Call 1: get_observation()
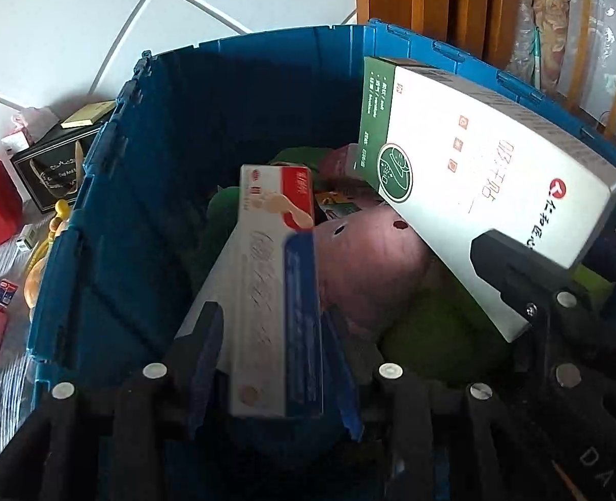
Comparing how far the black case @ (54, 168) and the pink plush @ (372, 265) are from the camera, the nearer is the pink plush.
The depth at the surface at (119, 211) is 0.157m.
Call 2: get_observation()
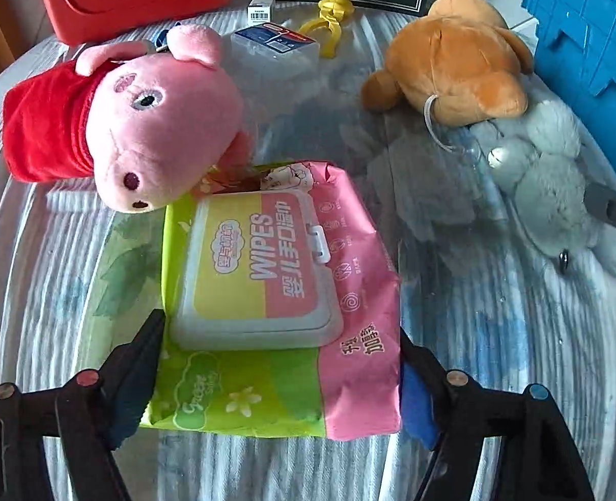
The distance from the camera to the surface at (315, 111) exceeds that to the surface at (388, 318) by 0.139m.
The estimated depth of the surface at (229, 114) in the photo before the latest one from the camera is 0.493m.
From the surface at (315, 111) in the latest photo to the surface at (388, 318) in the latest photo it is 0.200m.
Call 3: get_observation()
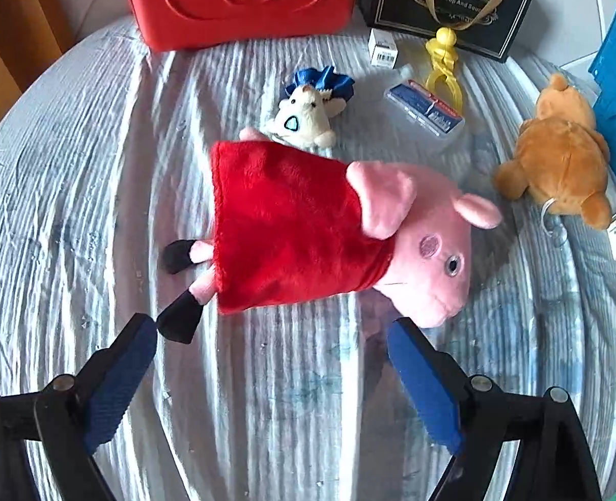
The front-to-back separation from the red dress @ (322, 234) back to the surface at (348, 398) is 0.042m.
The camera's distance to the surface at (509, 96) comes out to 0.383m.
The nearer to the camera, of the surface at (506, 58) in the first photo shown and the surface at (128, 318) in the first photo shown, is the surface at (128, 318) in the first photo shown.
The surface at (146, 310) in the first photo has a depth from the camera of 0.157m.
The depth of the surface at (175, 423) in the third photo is 0.181m.
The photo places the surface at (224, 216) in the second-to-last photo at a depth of 0.146m.
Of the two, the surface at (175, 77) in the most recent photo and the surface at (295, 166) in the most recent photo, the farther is the surface at (175, 77) in the most recent photo.
